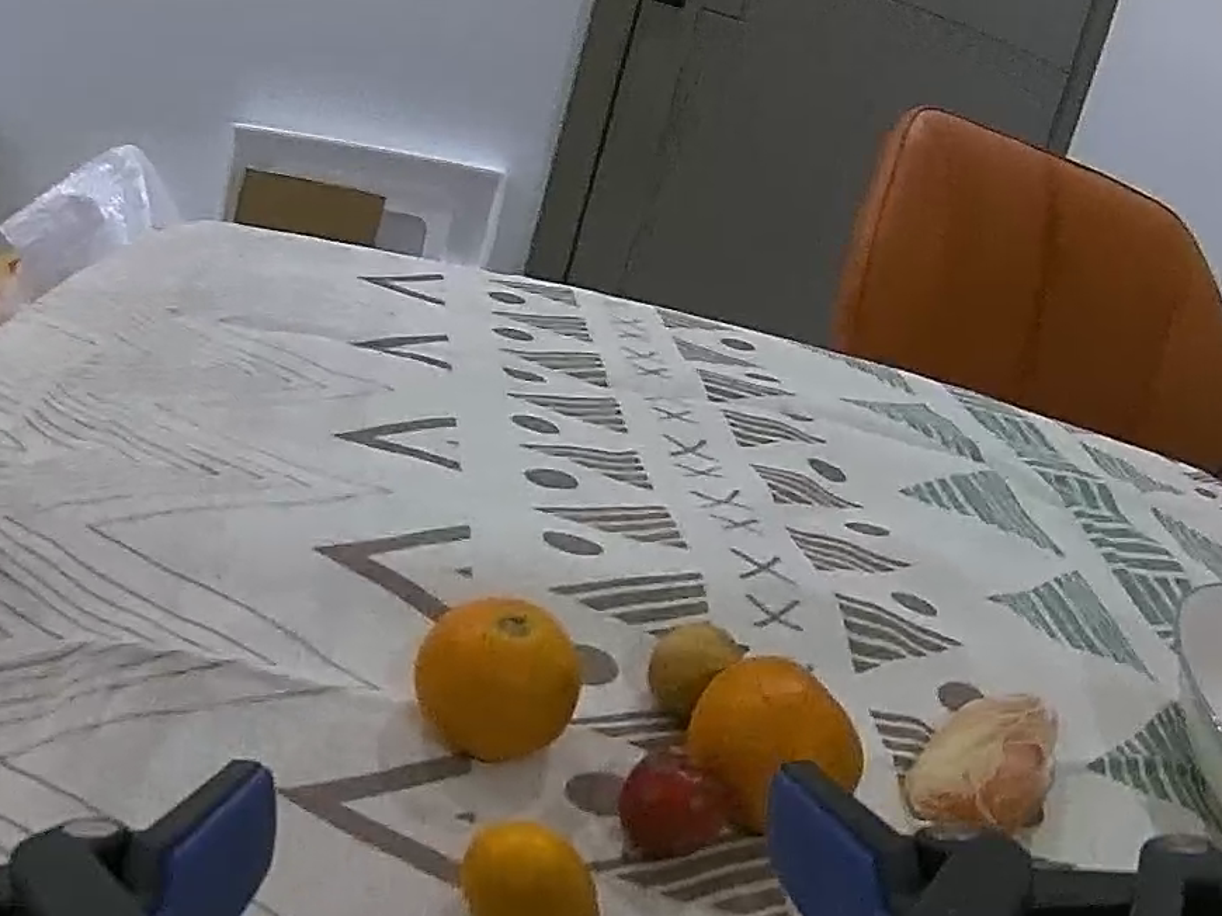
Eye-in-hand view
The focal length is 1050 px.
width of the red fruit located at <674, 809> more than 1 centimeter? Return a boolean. True
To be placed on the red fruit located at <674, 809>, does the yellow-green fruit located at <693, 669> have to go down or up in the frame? down
